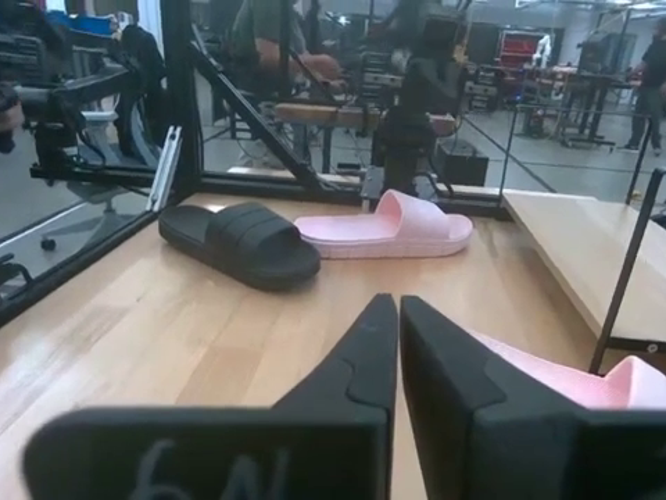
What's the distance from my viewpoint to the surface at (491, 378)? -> Depth: 67 mm.
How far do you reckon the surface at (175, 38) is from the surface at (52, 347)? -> 495 mm or so.
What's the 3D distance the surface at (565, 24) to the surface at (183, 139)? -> About 3846 mm apart.
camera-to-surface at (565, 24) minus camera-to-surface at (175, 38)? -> Roughly 2817 mm farther from the camera.
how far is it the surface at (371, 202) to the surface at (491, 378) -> My estimate is 667 mm.
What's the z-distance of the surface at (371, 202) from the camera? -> Somewhere near 726 mm.
